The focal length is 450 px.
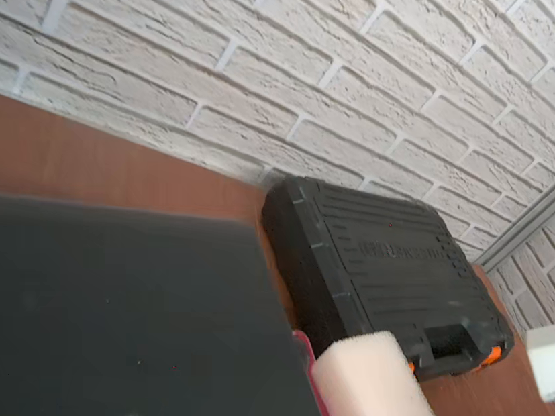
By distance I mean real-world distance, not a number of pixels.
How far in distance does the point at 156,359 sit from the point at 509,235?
895 mm

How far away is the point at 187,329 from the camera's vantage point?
0.25 metres

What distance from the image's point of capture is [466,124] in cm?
71.6

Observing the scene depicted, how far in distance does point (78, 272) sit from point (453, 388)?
0.56 metres

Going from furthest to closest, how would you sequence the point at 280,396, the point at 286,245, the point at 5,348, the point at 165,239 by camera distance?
the point at 286,245, the point at 165,239, the point at 280,396, the point at 5,348

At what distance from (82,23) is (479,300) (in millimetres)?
630

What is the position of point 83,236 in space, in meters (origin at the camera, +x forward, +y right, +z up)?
(0.258, -0.094, -0.012)

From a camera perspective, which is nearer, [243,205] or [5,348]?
[5,348]

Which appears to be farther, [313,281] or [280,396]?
[313,281]

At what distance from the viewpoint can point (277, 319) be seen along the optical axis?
0.29m

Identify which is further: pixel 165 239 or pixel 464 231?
pixel 464 231

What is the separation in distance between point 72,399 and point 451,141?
677mm

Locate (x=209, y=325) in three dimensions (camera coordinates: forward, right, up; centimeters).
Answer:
(26.2, -3.3, -5.8)

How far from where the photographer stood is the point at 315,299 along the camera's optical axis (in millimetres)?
534

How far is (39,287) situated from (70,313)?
0.056ft

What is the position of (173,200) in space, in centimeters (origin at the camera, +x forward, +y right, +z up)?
(58.4, -11.7, 1.1)

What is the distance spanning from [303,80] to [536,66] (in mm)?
383

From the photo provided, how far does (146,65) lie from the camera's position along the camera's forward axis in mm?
582

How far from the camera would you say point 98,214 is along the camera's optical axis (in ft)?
0.89

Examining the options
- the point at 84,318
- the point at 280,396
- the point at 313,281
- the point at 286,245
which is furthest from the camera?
the point at 286,245

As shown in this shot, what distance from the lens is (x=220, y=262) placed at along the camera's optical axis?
0.29m

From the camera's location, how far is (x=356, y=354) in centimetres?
33.7

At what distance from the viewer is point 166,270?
0.27 meters
